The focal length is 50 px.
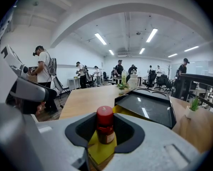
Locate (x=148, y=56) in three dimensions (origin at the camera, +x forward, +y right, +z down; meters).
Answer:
(4.379, 4.309, -3.062)

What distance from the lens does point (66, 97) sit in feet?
7.046

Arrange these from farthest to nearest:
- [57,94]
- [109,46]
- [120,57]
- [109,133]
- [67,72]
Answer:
[120,57], [109,46], [67,72], [57,94], [109,133]

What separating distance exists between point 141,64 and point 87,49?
5.070 m

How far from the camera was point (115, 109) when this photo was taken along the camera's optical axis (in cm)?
19.7

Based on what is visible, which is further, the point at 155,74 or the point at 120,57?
the point at 120,57

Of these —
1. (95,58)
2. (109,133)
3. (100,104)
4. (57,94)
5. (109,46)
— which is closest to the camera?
(109,133)

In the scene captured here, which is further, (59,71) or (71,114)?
(59,71)

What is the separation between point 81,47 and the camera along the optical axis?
9.886 ft

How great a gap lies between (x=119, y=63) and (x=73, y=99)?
2.957 meters

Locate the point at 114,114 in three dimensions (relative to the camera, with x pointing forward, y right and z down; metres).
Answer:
(0.091, 0.014, 0.053)

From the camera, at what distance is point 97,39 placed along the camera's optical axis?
9.928 ft

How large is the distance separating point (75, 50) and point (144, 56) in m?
6.108

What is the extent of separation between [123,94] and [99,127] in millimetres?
179

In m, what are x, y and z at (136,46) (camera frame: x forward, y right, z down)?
(4.070, 2.759, -3.627)

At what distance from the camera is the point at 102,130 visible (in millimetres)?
86

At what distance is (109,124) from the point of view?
8.8cm

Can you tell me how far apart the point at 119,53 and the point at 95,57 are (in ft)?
8.249

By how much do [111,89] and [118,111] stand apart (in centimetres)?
37.7

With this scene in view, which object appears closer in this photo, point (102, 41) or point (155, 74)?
point (155, 74)

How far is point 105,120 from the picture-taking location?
0.086 metres

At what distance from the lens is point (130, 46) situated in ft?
13.385

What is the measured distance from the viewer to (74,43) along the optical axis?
2.512m
